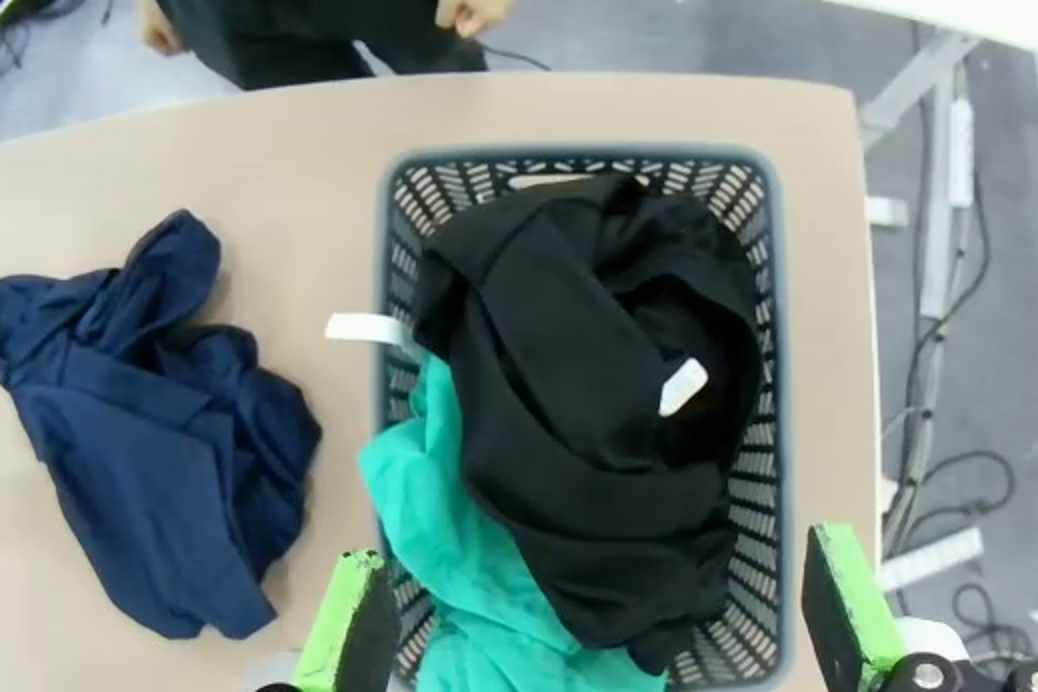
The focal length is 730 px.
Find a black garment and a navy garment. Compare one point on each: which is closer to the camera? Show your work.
Black garment: pixel (565, 297), depth ≈ 30.8 cm
Navy garment: pixel (179, 447), depth ≈ 40.0 cm
Compare the depths: 30.8 < 40.0
Closer to the camera: black garment
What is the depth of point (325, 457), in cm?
48.2
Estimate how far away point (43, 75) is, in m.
1.318
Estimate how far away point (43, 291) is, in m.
0.458
